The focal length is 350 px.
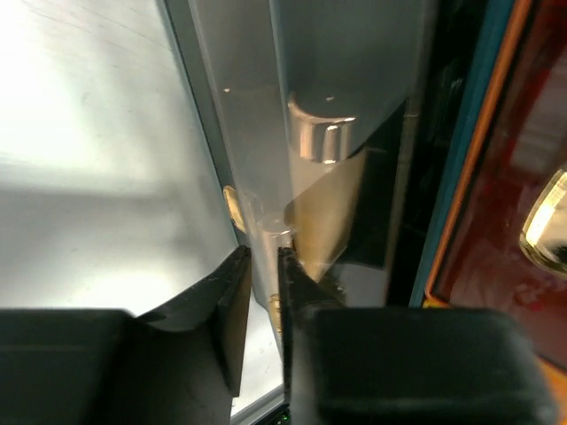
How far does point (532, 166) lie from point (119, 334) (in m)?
0.113

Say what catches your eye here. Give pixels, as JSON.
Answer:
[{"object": "small brass knob", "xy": [323, 133]}]

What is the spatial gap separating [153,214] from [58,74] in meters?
0.098

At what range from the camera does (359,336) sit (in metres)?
0.033

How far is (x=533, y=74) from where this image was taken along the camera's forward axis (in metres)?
0.086

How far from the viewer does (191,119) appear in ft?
0.723

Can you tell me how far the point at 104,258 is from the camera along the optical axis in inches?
8.45

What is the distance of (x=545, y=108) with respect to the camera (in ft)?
0.290

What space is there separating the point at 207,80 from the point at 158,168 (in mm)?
64

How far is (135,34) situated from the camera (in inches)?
6.87

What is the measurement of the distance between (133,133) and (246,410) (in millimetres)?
432

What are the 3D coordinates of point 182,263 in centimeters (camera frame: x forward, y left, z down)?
(26.8, 7.3, 3.7)

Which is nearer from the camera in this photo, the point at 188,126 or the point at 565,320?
the point at 565,320

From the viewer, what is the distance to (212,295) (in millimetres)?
91

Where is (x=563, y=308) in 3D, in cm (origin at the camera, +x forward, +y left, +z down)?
(12.1, -10.1, 3.3)

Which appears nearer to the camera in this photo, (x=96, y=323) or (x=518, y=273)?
(x=96, y=323)

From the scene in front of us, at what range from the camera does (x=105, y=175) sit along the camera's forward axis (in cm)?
19.3
